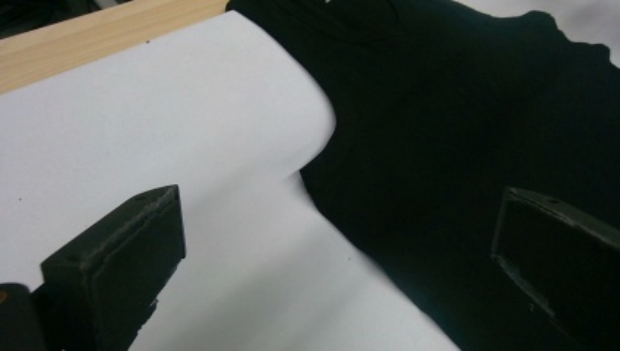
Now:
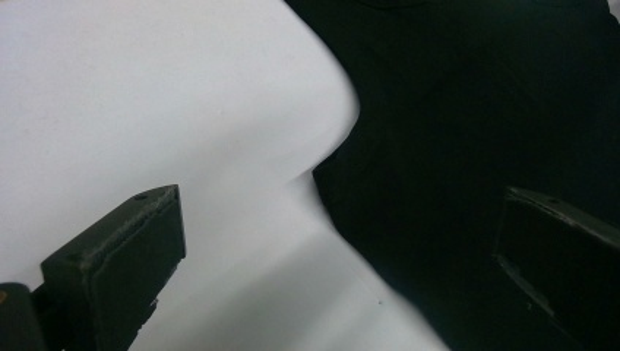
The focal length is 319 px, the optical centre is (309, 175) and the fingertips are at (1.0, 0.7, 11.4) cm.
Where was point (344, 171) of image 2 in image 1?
[323, 170]
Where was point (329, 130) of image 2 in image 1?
[314, 140]
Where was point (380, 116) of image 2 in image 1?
[352, 128]
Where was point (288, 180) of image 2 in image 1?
[282, 179]
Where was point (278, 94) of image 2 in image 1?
[275, 116]
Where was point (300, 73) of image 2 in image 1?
[291, 100]
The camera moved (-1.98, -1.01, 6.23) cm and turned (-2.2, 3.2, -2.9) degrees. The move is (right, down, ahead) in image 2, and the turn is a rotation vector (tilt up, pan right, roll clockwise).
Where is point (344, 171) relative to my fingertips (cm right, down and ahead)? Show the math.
Match in image 1: (323, 170)
Lens distortion: small
Corrected for the turn = (323, 170) rotated by (2.2, -3.2, 2.9) degrees = (306, 158)
Parallax in x = 306 - 344 = -38 px
Pixels from centre = 306 - 309 = -3 px
Depth = (focal length · move right - pixels from centre · move ahead) / parallax = (319 · (-1.98) - (-3) · 6.23) / (-38) = (-631.62 - (-18.69)) / (-38) = -612.93 / (-38) = 16.1 cm
Right of the camera = (x - centre x) · depth / focal length = (344 - 309) · 16.1 / 319 = 1.8 cm
Down from the camera = (y - centre y) · depth / focal length = (171 - 175) · 16.1 / 319 = -0.2 cm
From the fingertips = (right, down, depth) - fingertips = (1.8, -0.2, 16.1) - (1.0, 0.7, 11.4) = (0.8, -0.9, 4.7) cm
If I closed now, would that point be between the fingertips? no
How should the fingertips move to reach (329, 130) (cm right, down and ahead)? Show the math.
Match in image 1: (314, 140)
Lens distortion: small
Corrected for the turn = (314, 140) rotated by (2.2, -3.2, 2.9) degrees = (298, 127)
Parallax in x = 298 - 329 = -31 px
Pixels from centre = 298 - 309 = -11 px
Depth = (focal length · move right - pixels from centre · move ahead) / parallax = (319 · (-1.98) - (-11) · 6.23) / (-31) = (-631.62 - (-68.53)) / (-31) = -563.09 / (-31) = 18.2 cm
Right of the camera = (x - centre x) · depth / focal length = (329 - 309) · 18.2 / 319 = 1.1 cm
Down from the camera = (y - centre y) · depth / focal length = (130 - 175) · 18.2 / 319 = -2.6 cm
From the fingertips = (right, down, depth) - fingertips = (1.1, -2.6, 18.2) - (1.0, 0.7, 11.4) = (0.1, -3.3, 6.8) cm
If I closed now, would that point be between the fingertips? no
